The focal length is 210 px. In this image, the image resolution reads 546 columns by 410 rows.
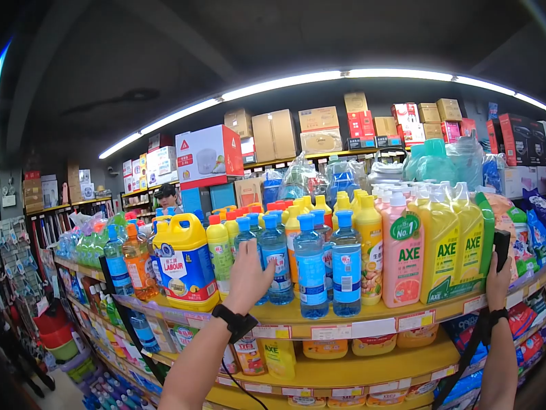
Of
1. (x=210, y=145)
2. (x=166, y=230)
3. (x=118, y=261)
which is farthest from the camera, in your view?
(x=210, y=145)

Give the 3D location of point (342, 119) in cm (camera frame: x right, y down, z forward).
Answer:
(80.5, -101.3, 222.3)

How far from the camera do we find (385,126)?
7.545ft

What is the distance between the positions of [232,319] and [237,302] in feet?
0.110

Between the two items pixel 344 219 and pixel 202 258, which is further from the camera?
pixel 202 258

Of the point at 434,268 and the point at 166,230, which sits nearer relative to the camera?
the point at 434,268

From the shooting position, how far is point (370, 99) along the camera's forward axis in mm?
2169

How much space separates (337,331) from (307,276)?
144 mm

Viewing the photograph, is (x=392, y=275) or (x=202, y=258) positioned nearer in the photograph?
(x=392, y=275)

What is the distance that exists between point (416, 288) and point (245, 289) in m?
0.358

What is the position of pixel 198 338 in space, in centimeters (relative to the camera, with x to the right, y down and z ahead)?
(-12.4, 21.4, 27.2)

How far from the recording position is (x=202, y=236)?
1.619ft

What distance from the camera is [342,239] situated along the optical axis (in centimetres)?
39.1

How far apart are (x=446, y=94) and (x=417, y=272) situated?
297.5cm

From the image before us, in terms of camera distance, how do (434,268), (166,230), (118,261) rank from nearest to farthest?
(434,268) < (166,230) < (118,261)

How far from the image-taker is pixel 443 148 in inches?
25.62

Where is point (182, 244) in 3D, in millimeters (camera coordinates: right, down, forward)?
(-213, 91, 455)

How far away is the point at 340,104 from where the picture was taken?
2.183 m

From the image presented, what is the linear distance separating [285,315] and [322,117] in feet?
7.549

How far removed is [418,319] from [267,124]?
2.343 metres

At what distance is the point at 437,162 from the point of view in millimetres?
639

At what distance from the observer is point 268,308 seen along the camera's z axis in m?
0.474

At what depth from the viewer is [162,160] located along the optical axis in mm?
2656
